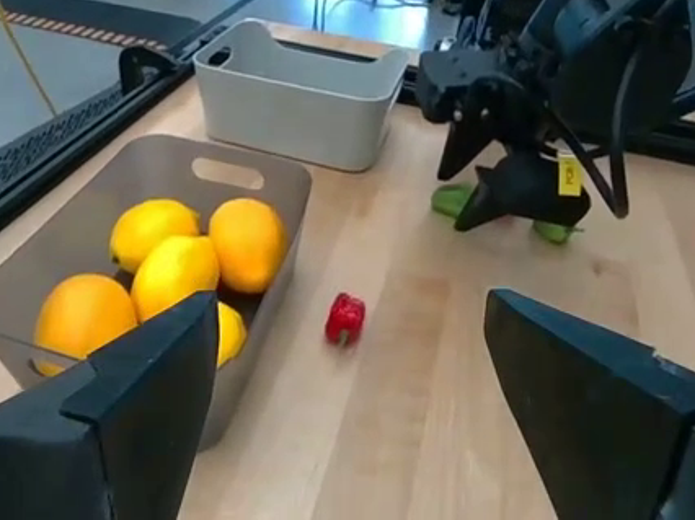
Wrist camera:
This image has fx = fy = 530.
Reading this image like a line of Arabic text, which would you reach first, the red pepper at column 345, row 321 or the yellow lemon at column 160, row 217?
the red pepper
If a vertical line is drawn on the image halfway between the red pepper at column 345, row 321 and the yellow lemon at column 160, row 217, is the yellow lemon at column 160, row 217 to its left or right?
left
